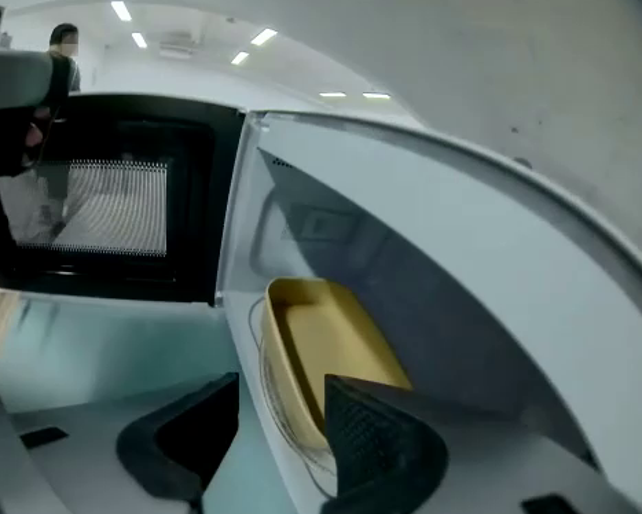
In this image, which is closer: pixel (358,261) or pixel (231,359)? pixel (231,359)
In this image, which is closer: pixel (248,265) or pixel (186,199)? pixel (186,199)
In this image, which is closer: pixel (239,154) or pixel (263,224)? pixel (239,154)
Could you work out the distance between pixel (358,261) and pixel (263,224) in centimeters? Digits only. 20.6
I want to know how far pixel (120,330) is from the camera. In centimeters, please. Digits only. 17.2
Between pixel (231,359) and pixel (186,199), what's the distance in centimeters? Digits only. 19.3
